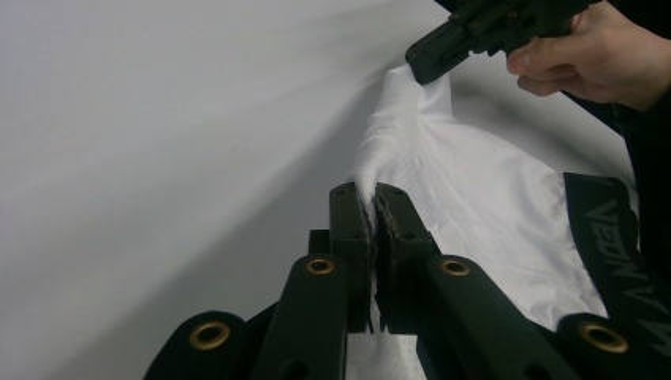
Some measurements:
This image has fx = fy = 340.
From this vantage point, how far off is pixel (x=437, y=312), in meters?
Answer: 0.066 meters.
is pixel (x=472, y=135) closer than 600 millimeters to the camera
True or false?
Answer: True.
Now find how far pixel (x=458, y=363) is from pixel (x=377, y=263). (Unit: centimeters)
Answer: 3.6 centimeters.
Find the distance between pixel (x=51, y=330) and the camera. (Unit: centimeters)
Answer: 10.7 centimeters.
